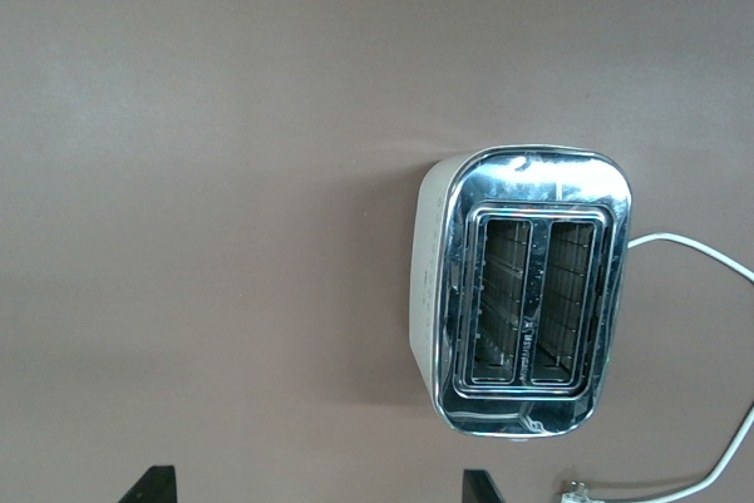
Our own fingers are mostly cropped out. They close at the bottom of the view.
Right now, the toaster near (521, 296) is 286 mm from the gripper tips.
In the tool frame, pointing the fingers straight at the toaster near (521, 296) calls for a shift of 150 mm right and 37 mm up.
